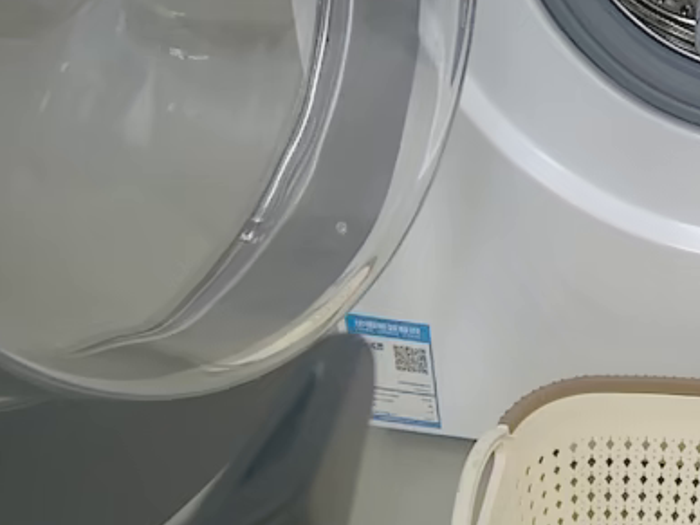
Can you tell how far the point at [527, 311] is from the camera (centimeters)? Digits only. 58.1
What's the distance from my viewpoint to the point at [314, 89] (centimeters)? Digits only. 38.3
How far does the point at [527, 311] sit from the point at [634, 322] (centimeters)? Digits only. 7.1
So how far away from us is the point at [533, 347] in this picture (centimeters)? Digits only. 59.9
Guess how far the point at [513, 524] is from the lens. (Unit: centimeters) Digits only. 54.5
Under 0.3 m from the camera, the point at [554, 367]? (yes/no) no
